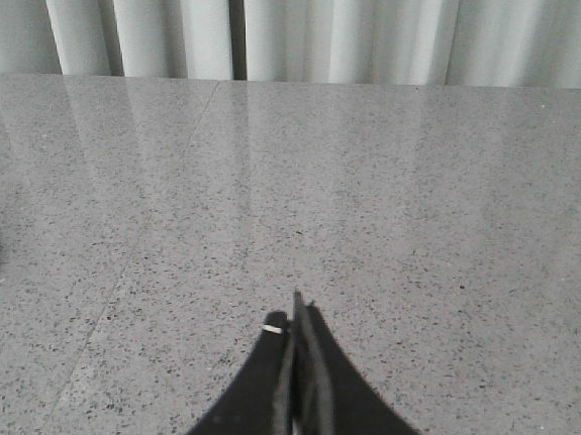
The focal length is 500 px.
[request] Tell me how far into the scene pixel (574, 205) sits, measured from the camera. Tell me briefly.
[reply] The distance from the camera to pixel (574, 205) is 432 mm.
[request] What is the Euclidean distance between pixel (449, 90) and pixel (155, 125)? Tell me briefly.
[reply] In the real scene, pixel (449, 90) and pixel (155, 125) are separated by 386 mm, point to point.
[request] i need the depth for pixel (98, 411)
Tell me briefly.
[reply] Relative to the camera, pixel (98, 411) sits at a depth of 260 mm.
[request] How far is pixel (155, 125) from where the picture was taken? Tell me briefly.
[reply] The depth of pixel (155, 125) is 562 mm.
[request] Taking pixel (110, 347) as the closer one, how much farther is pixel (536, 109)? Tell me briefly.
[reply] Depth-wise, pixel (536, 109) exceeds pixel (110, 347) by 318 mm.
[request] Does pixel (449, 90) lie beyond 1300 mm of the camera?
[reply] no
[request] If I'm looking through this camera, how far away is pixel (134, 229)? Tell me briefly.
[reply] The camera is separated from pixel (134, 229) by 394 mm.
